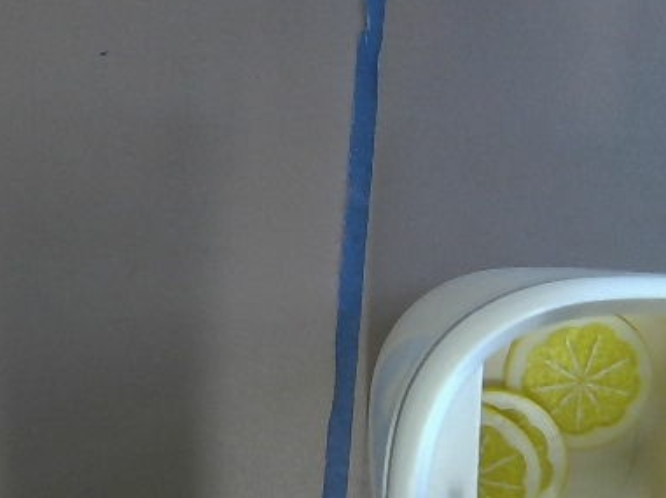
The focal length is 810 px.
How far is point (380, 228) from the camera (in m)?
0.337
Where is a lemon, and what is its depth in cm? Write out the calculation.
Pixel: (581, 367)
Opposite edges: (547, 409), (629, 326)
Span in the image = √((629 - 547)² + (409 - 326)²) = 117 px
True span ≈ 4.8 cm
Depth = focal length × true span / span in the image = 810 × 4.8 / 117 = 33.2 cm
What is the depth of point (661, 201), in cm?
33.2
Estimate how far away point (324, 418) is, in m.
0.344
